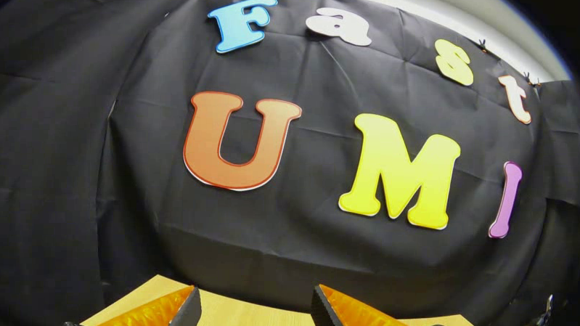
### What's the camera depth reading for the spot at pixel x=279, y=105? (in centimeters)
63.4 centimeters.

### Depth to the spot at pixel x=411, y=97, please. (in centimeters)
61.3 centimeters.

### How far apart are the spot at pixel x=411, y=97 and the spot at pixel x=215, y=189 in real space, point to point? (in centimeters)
64.8 centimeters.

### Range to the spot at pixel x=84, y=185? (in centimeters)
51.3 centimeters.

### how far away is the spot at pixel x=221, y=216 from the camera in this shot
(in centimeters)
56.2 centimeters.

